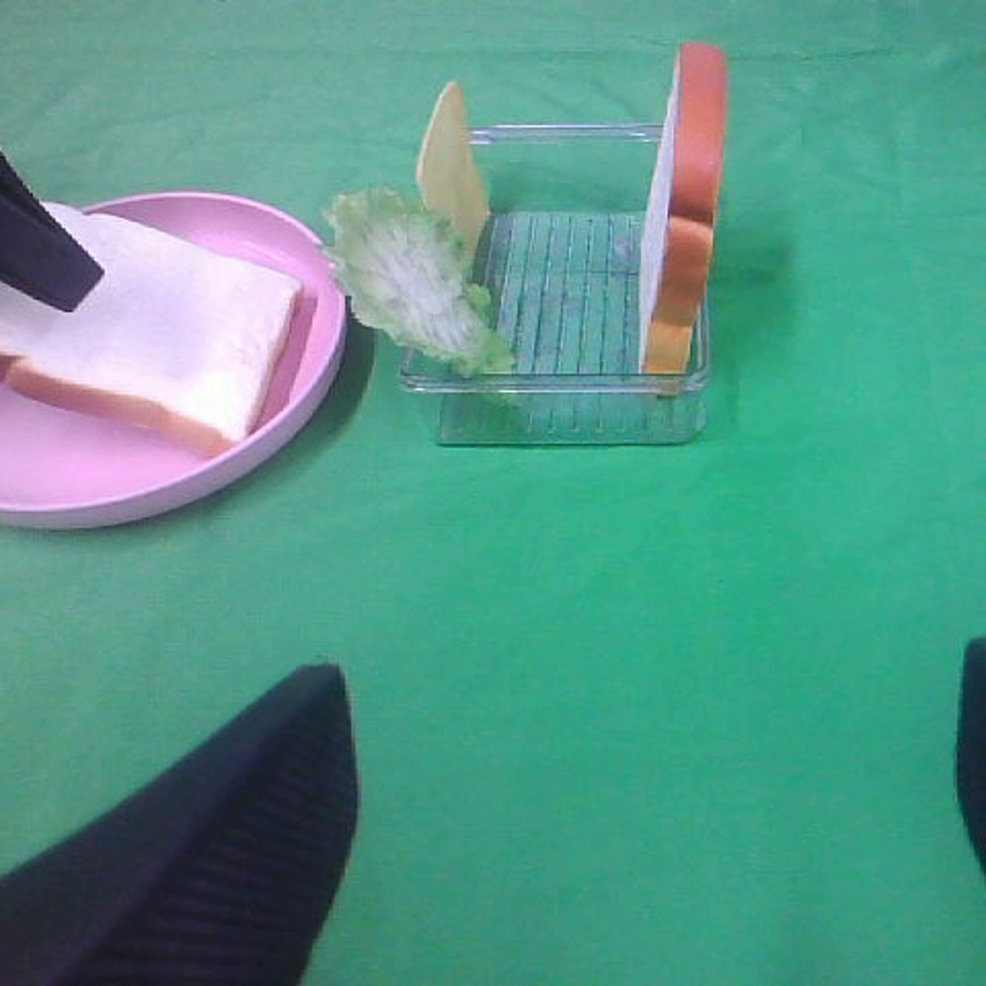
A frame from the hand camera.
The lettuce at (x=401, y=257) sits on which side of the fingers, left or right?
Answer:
left
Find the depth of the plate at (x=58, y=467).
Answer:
45.5cm
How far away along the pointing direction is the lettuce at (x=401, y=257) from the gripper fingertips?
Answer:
35.0cm
